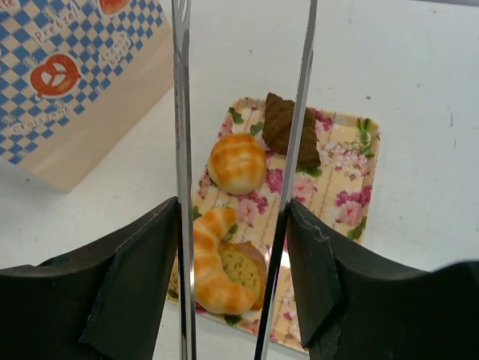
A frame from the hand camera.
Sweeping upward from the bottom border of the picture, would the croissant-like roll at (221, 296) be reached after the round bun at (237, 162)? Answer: No.
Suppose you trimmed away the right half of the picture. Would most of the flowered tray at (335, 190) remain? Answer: No.
